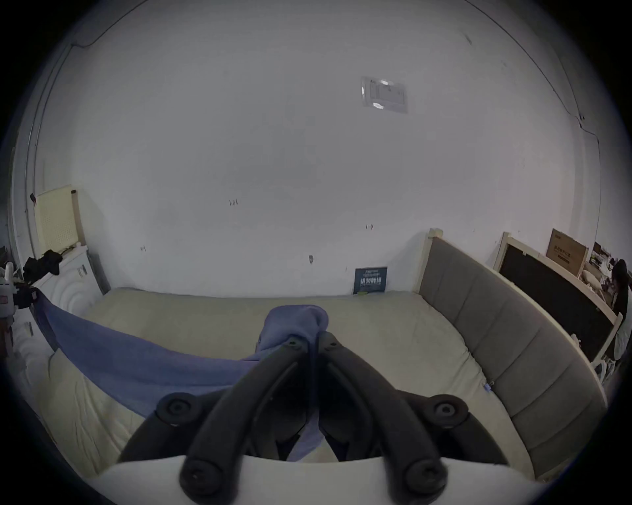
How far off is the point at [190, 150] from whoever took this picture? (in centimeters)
63.7

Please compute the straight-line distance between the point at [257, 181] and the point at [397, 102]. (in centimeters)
73.8

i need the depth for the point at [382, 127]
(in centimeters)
66.8

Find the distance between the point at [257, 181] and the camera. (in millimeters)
729

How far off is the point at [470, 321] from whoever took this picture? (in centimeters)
50.3

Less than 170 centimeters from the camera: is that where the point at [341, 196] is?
Yes

